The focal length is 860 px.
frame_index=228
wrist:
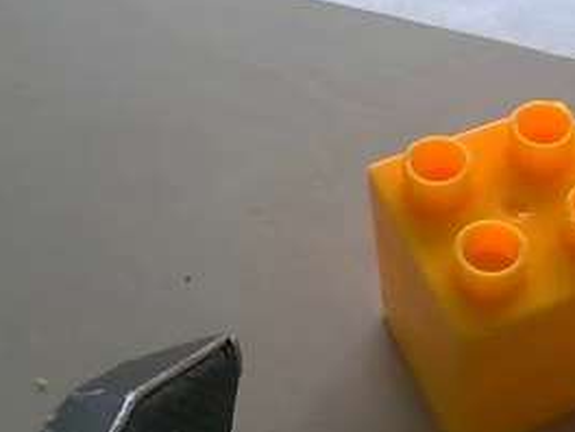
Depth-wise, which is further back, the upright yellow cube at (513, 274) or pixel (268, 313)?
pixel (268, 313)
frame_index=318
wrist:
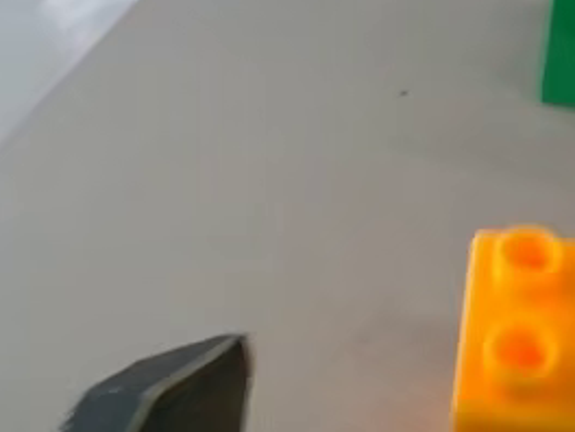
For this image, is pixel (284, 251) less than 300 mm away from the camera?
yes
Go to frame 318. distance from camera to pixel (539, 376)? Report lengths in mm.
100 mm
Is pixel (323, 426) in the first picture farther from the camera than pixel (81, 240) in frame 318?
no
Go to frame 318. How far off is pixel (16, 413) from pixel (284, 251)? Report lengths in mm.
55 mm
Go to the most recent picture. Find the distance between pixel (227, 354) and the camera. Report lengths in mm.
96 mm
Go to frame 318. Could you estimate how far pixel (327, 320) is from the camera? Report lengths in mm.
155 mm
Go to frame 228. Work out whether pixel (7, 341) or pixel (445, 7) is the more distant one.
pixel (445, 7)
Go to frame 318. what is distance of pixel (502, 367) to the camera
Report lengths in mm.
101 mm
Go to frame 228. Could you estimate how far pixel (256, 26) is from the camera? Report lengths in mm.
225 mm
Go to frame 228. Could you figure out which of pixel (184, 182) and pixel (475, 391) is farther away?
pixel (184, 182)
